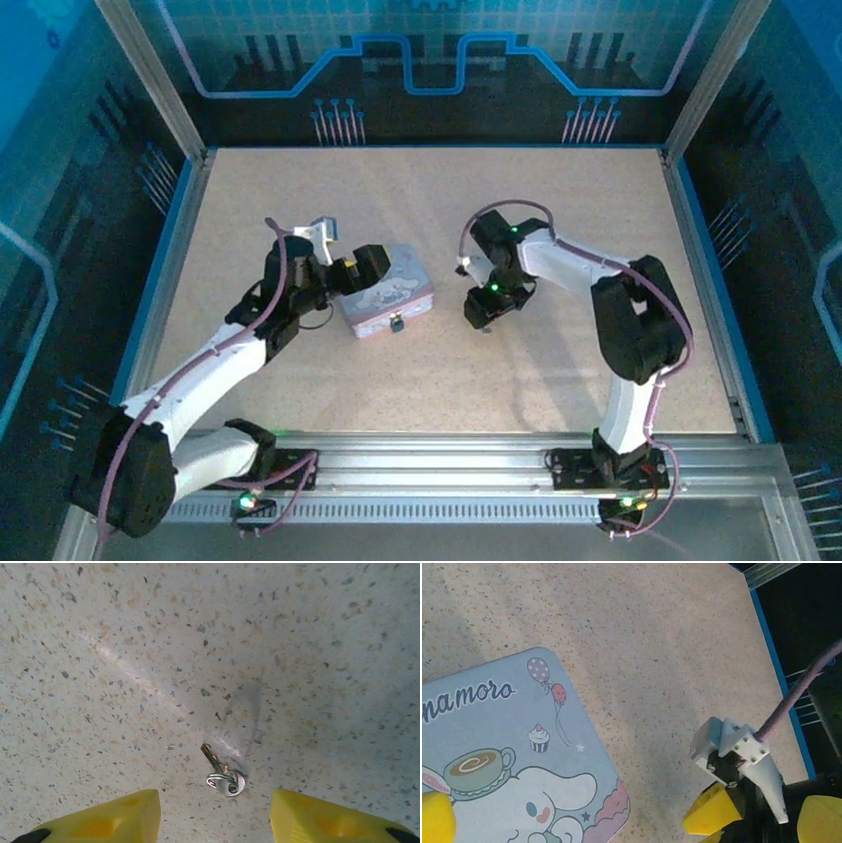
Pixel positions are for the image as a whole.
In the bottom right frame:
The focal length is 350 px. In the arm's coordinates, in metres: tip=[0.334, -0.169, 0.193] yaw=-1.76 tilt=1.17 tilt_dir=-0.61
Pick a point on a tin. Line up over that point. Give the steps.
Tin: pixel (466, 765)
Spot straight below the gripper: (463, 840)
Offset right in the image ~ -0.006 m
Offset up in the image ~ 0.033 m
Image right, in the arm's axes = (cos(yaw), sin(yaw)) = (cos(-1.76), sin(-1.76)) = (-0.188, -0.982)
Image up, in the arm's axes = (-sin(yaw), cos(yaw)) = (0.982, -0.188)
Move = offset right * image right + offset up * image up = -0.006 * (-0.188, -0.982) + 0.033 * (0.982, -0.188) = (0.034, 0.000) m
Goal = tip + move = (0.334, -0.169) + (0.034, 0.000) = (0.368, -0.169) m
Length of the move = sqrt(0.034**2 + 0.000**2) = 0.034 m
Already lined up (within 0.02 m)? 0.034 >= 0.02, so no
